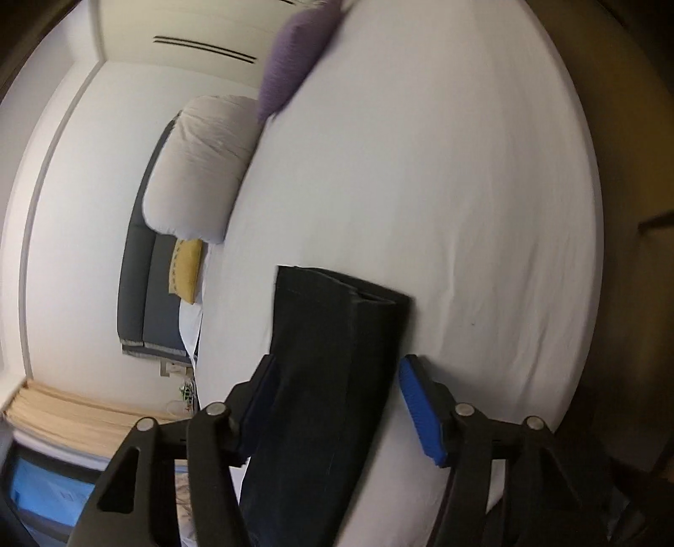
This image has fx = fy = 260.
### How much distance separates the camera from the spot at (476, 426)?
71mm

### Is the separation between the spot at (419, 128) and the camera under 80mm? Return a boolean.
False

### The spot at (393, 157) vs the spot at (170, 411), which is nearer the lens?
The spot at (393, 157)

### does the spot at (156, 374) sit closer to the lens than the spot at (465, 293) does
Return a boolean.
False

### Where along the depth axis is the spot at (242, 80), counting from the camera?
1805mm

